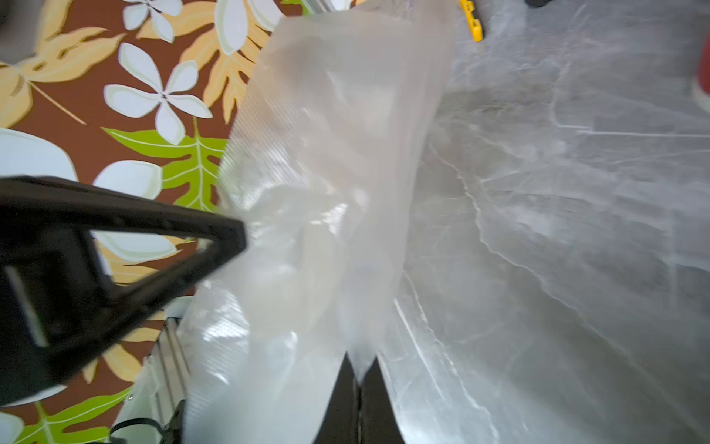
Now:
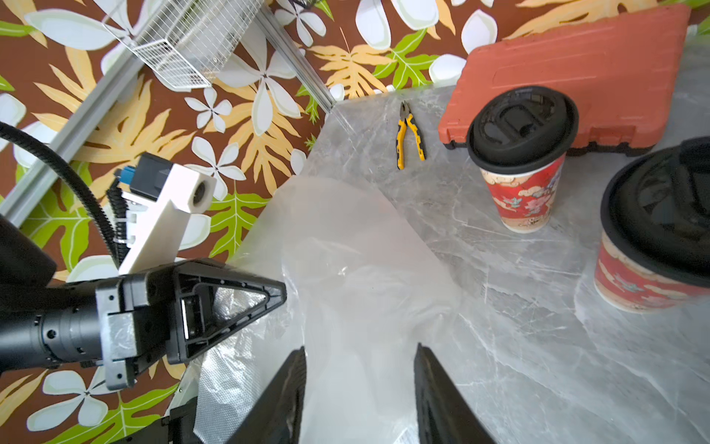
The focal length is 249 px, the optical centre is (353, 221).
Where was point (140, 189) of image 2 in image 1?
moved
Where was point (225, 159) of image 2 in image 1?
[176, 83]
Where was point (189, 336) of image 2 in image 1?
moved
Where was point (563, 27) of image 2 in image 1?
out of view
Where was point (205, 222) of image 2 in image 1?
[152, 174]
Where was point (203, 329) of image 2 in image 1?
moved
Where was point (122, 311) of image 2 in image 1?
out of view
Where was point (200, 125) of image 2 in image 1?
[130, 26]
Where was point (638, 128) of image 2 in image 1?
out of view
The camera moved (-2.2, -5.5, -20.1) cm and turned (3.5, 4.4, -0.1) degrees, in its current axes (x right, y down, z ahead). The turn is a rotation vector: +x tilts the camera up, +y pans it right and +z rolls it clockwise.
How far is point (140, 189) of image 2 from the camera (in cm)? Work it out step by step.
Match in image 1: it moved, so can't triangulate
Depth ≈ 18.3 cm
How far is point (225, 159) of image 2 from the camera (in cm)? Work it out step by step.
Match in image 1: (176, 83)
Lens distortion: small, but non-square pixels can throw off triangulation
Depth ≈ 63.2 cm
